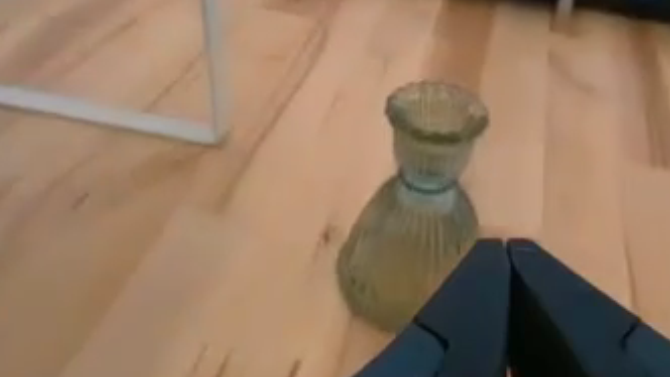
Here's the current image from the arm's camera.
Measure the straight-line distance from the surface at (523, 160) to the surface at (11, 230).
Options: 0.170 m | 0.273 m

0.273 m

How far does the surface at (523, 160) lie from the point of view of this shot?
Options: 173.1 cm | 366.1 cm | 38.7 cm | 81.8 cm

38.7 cm

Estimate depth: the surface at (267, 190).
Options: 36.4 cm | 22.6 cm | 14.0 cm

36.4 cm

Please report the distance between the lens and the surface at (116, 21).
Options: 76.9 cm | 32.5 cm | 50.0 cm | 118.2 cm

50.0 cm

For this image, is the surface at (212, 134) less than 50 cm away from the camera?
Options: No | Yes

Yes

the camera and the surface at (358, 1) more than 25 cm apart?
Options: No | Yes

Yes

